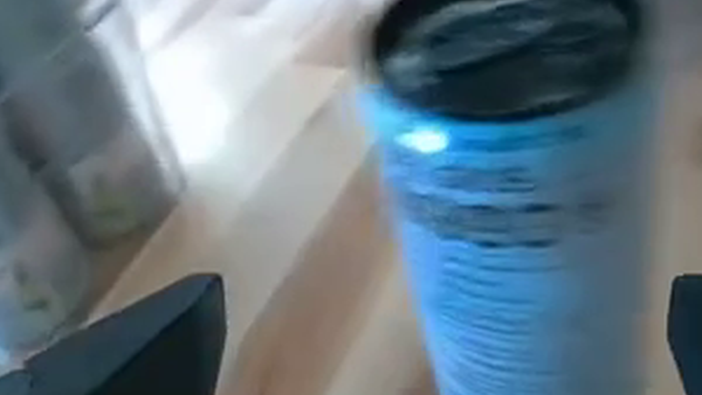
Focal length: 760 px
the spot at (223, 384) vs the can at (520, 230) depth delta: 15.0 cm
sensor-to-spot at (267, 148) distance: 39.0 cm
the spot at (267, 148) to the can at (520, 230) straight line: 26.3 cm
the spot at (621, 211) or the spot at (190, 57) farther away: the spot at (190, 57)
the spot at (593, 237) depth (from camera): 14.3 cm
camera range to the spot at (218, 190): 37.5 cm
